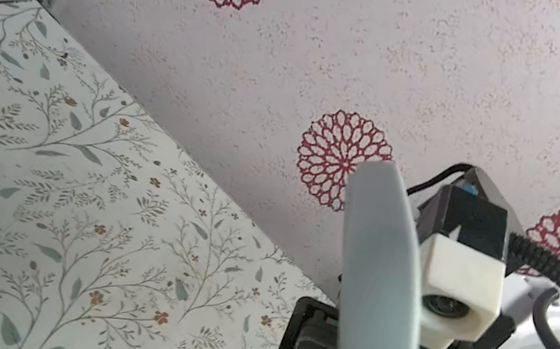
In this photo, of the spot at (299, 203) and the spot at (200, 271), the more distant one is the spot at (299, 203).
The spot at (474, 146) lies at a distance from the spot at (453, 10) of about 19 centimetres.
Measured from the camera, the farther of the spot at (453, 10) and the spot at (248, 226) is the spot at (248, 226).
